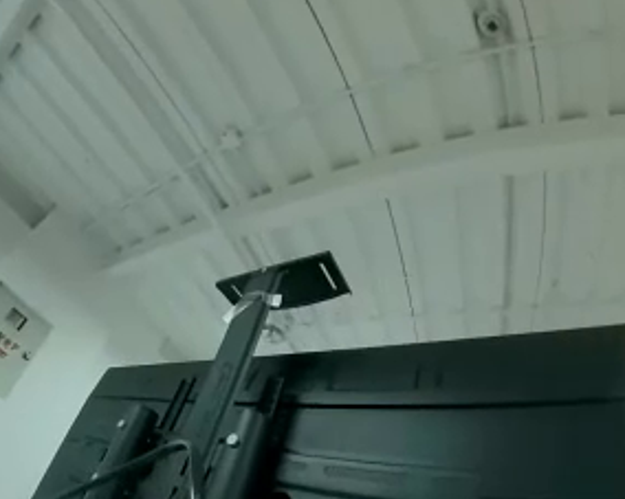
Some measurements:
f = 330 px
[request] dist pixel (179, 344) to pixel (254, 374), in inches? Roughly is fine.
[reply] ~109 in
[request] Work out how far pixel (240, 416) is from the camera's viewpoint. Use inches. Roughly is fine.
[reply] Somewhere near 13 in.
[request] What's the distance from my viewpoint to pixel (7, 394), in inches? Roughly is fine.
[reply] Roughly 48 in.
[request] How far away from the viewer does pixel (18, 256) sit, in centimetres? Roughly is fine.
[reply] Roughly 158 cm from the viewpoint.
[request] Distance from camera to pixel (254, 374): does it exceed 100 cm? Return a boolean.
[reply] false
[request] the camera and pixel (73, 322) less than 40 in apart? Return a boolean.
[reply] false
